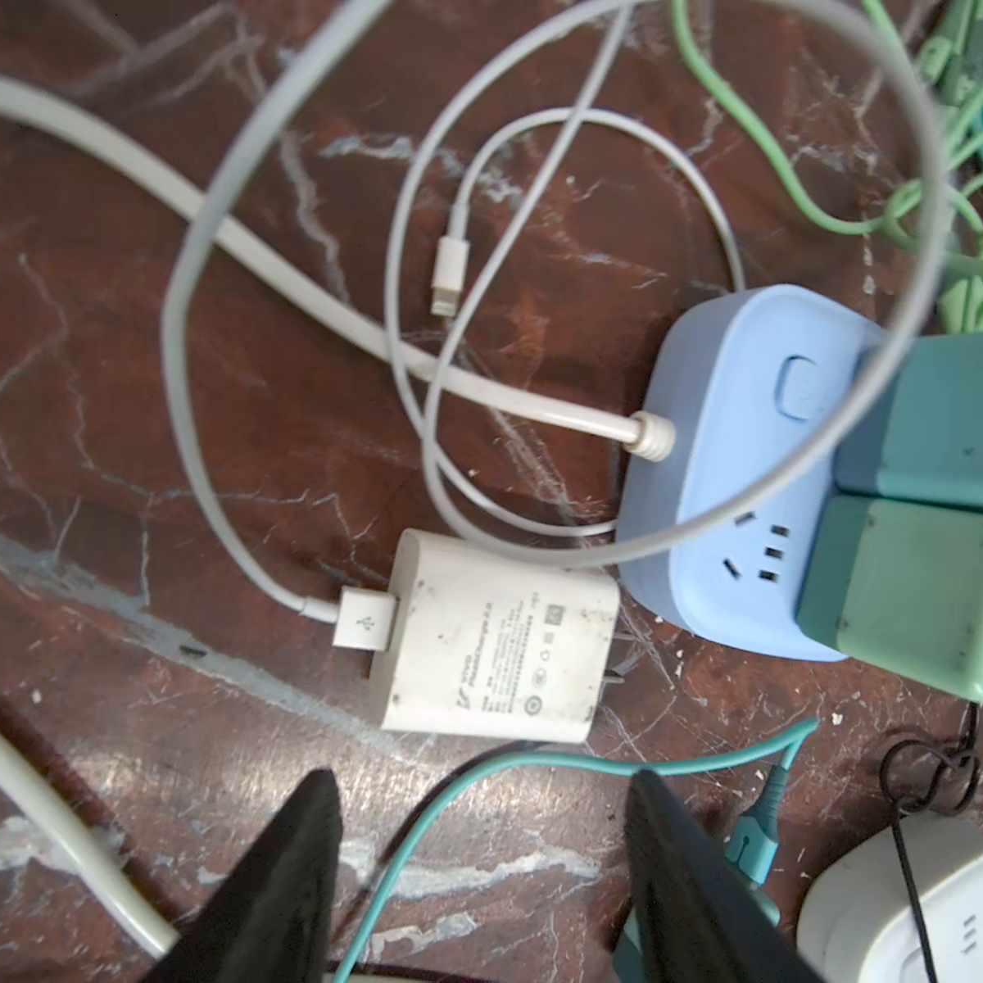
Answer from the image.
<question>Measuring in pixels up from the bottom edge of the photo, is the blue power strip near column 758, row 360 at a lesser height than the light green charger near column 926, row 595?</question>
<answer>no</answer>
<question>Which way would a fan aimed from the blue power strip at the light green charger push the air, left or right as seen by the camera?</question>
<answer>right</answer>
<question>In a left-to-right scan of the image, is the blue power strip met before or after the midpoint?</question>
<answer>after</answer>
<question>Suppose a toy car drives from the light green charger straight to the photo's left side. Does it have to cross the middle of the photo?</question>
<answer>yes</answer>
